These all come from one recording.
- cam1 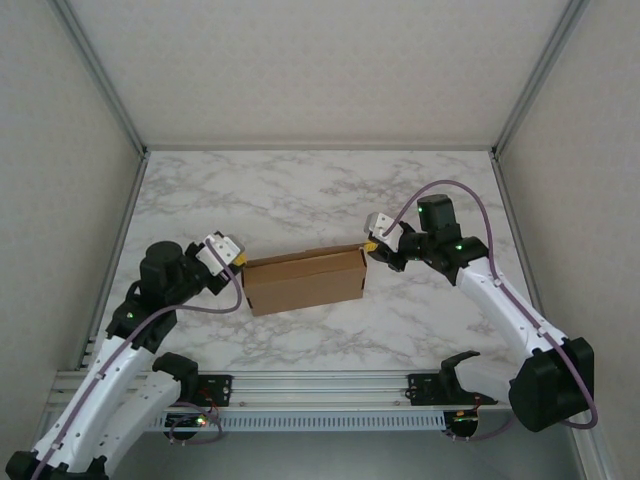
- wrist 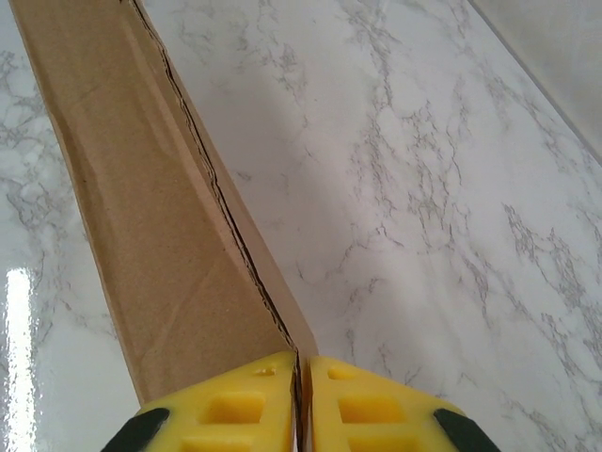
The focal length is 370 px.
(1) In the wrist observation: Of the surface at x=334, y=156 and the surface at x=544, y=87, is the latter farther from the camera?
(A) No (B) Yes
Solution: B
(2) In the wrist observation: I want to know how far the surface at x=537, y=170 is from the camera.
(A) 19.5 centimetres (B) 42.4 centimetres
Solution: B
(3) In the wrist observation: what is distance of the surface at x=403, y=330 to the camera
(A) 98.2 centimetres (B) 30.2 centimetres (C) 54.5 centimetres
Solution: B
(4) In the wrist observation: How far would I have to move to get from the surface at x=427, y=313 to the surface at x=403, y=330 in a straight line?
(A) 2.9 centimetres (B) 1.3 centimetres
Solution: A
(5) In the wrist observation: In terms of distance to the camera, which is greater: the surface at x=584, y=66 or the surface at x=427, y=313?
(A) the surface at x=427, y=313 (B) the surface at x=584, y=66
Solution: B
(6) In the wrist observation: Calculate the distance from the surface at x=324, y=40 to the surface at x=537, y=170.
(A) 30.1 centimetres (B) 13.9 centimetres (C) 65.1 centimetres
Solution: A
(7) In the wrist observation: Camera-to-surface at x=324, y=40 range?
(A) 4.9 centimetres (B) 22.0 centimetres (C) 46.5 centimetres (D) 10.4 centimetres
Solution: C
